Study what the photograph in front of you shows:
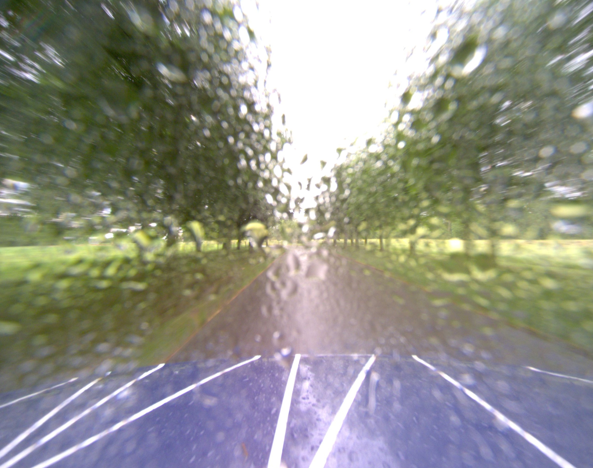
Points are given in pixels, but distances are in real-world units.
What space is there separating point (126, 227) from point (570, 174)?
27887mm

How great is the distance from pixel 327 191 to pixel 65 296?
25.1 meters

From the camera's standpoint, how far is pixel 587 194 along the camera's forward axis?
1173cm

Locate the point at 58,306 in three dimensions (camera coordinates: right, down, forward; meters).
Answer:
(-6.75, 2.06, 6.45)

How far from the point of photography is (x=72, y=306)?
6432 mm

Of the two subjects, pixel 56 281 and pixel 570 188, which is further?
pixel 570 188

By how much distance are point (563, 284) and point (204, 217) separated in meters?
28.8

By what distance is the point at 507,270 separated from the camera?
41.8 feet

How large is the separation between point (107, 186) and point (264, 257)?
1488cm

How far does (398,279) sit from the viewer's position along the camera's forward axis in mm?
9602

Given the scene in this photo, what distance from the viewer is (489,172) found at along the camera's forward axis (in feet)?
45.9

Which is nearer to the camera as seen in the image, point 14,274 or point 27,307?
point 27,307

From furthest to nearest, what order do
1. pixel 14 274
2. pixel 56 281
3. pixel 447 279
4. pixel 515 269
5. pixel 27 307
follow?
pixel 515 269, pixel 14 274, pixel 56 281, pixel 447 279, pixel 27 307

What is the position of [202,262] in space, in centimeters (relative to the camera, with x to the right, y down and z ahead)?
(-758, 233, 1824)

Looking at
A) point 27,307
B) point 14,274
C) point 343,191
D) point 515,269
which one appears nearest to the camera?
point 27,307

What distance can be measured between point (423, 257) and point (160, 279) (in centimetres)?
2410

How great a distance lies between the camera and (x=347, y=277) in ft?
32.2

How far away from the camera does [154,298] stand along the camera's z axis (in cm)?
750

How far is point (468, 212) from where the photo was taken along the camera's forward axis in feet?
31.1

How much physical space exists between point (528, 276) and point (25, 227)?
75.2 ft

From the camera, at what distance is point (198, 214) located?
1090 inches

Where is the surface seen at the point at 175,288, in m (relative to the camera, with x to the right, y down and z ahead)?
(-4.72, 2.14, 8.80)

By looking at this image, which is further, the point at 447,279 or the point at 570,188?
the point at 570,188
